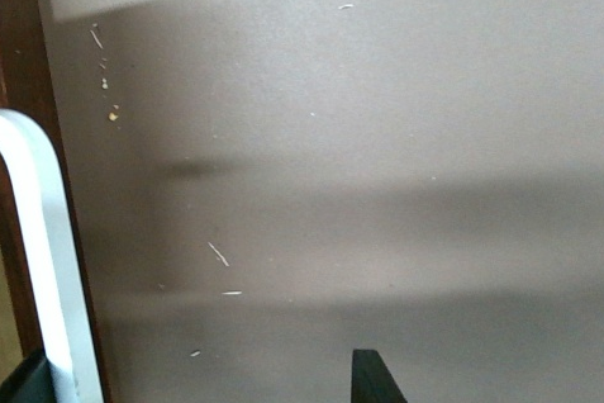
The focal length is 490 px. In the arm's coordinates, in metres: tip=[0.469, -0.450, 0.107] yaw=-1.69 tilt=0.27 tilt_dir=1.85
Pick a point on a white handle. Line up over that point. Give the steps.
White handle: pixel (23, 143)
Going straight down, the gripper lands at: (270, 249)
Gap right in the picture ≈ -0.039 m
Gap up in the picture ≈ 0.077 m
Picture right, in the arm's axes = (cos(yaw), sin(yaw)) = (cos(-1.69), sin(-1.69)) = (-0.119, -0.993)
Picture up, in the arm's axes = (-sin(yaw), cos(yaw)) = (0.993, -0.119)
Move = gap right * picture right + gap up * picture up = -0.039 * (-0.119, -0.993) + 0.077 * (0.993, -0.119) = (0.081, 0.030) m
Target = tip + move = (0.469, -0.450) + (0.081, 0.030) = (0.550, -0.420) m
Distance to move = sqrt(0.081^2 + 0.030^2) = 0.086 m
Lined up already (within 0.02 m)? 0.086 >= 0.02, so no
